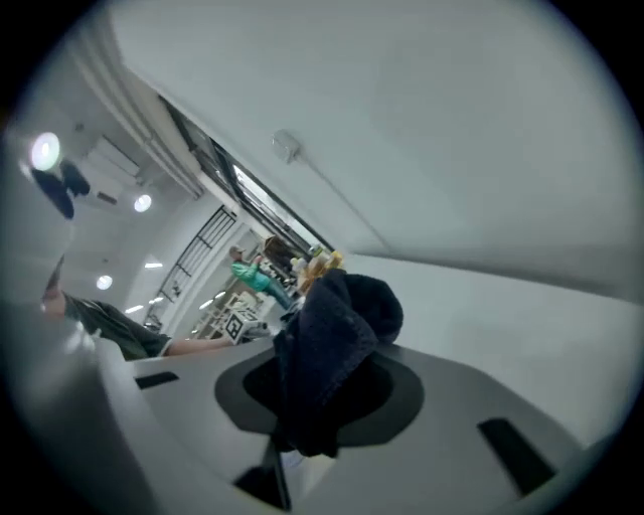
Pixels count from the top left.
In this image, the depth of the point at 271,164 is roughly 59cm.
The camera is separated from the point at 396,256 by 54cm.
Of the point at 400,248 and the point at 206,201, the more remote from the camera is the point at 206,201.
